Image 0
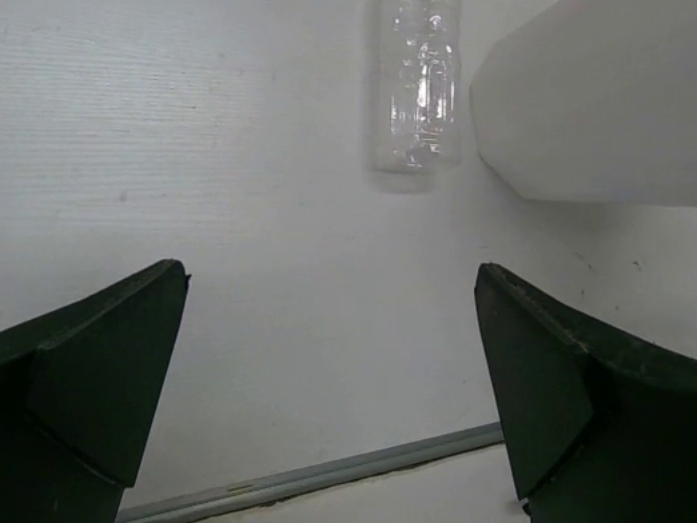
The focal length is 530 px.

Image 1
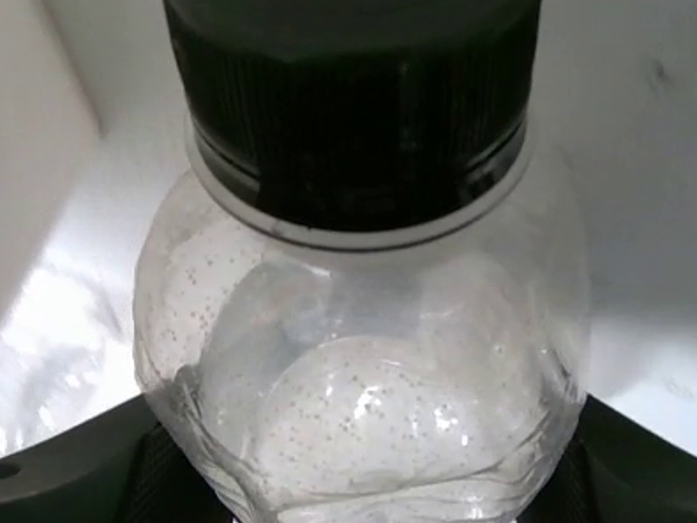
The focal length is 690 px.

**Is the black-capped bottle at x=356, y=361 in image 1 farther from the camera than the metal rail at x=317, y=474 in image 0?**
Nope.

